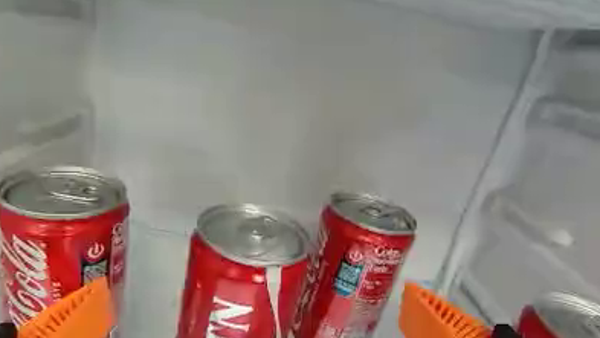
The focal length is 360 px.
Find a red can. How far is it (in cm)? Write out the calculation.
Position in the image: (228, 337)
Edges: (180, 302), (289, 327)
Span in the image = sqrt((289 - 180)^2 + (327 - 302)^2) = 112 px
True span: about 5.2 cm
Depth = focal length * true span / span in the image = 360 * 5.2 / 112 = 16.7 cm
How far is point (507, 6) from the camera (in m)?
0.201
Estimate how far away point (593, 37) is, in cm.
26.4
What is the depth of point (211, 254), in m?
0.154
